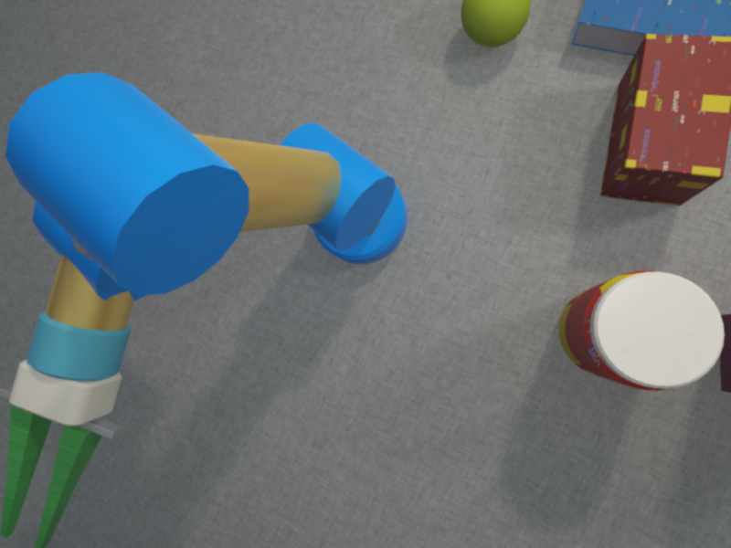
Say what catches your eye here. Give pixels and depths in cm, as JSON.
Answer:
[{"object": "jar", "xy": [643, 331], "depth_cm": 30.7}, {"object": "box", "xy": [671, 121], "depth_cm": 36.8}]

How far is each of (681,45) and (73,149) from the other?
1.443ft

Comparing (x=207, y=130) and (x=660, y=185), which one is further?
(x=207, y=130)

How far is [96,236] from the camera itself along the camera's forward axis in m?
0.191

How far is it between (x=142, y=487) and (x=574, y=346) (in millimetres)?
487

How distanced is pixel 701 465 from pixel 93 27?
869 millimetres

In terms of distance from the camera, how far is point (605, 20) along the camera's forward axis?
43.6 cm

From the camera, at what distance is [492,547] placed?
43.2 centimetres

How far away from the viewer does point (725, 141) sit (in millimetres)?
357

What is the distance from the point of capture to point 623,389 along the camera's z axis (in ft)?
1.389

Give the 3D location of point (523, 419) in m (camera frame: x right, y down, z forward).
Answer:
(0.150, 0.139, 0.440)

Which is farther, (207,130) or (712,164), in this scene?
(207,130)

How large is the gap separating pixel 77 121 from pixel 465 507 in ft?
1.435

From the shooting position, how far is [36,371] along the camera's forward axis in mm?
346

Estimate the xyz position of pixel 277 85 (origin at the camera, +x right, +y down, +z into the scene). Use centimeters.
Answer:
(-10.6, -22.6, 55.4)

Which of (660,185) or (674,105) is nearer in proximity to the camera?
(674,105)

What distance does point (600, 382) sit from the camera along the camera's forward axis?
429 millimetres

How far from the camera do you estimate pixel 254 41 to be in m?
0.570
